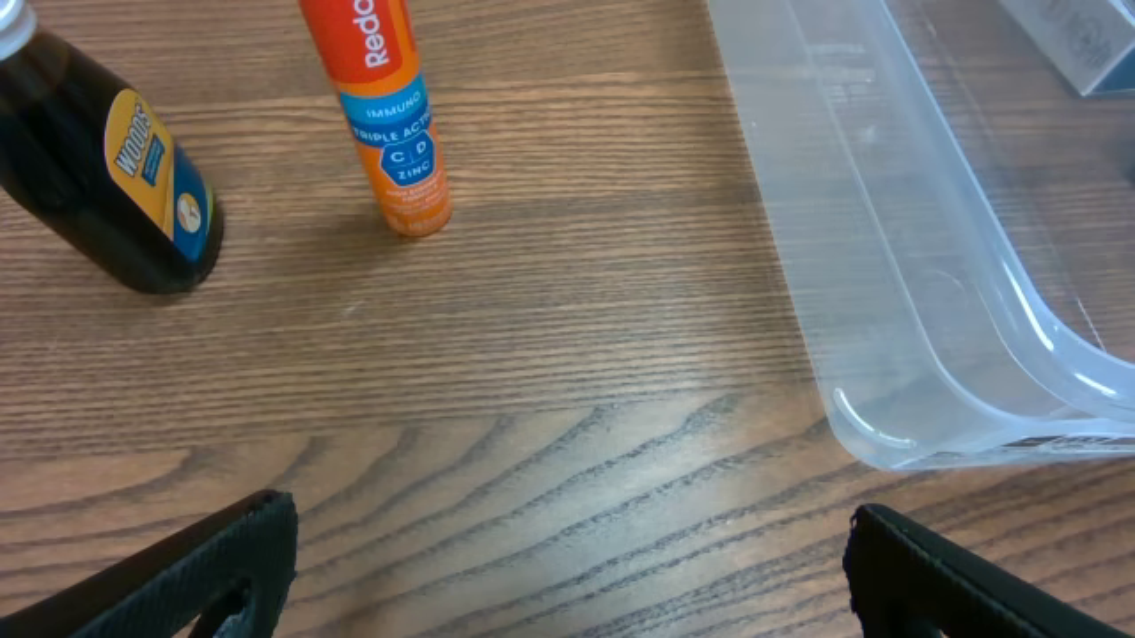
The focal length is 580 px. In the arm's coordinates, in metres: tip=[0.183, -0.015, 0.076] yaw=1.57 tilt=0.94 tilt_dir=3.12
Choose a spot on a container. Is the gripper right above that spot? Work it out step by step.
Container: at (1011, 316)
Spot straight below the gripper: (555, 569)
Offset right in the image ≈ 0.095 m
Offset up in the image ≈ 0.043 m
Image right, in the arm's axes = (cos(yaw), sin(yaw)) = (cos(1.57), sin(1.57)) = (0.001, 1.000)
Image up, in the arm's axes = (-sin(yaw), cos(yaw)) = (-1.000, 0.001)
Move = offset right × image right + offset up × image up = 0.095 × (0.001, 1.000) + 0.043 × (-1.000, 0.001) = (-0.043, 0.095) m
New position = tip + move = (0.183, -0.015) + (-0.043, 0.095) = (0.140, 0.080) m
Length of the move = √((-0.043)² + 0.095²) = 0.104 m
Lined up (within 0.02 m)? 0.104 ≥ 0.02, so no
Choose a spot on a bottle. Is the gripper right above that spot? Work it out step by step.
Bottle: at (100, 174)
Spot straight below the gripper: (555, 569)
Offset right in the image ≈ -0.134 m
Offset up in the image ≈ 0.097 m
Image right, in the arm's axes = (cos(yaw), sin(yaw)) = (cos(1.57), sin(1.57)) = (0.001, 1.000)
Image up, in the arm's axes = (-sin(yaw), cos(yaw)) = (-1.000, 0.001)
Move = offset right × image right + offset up × image up = -0.134 × (0.001, 1.000) + 0.097 × (-1.000, 0.001) = (-0.097, -0.134) m
New position = tip + move = (0.183, -0.015) + (-0.097, -0.134) = (0.086, -0.149) m
Length of the move = √((-0.097)² + (-0.134)²) = 0.165 m
Lined up (within 0.02 m)? 0.165 ≥ 0.02, so no
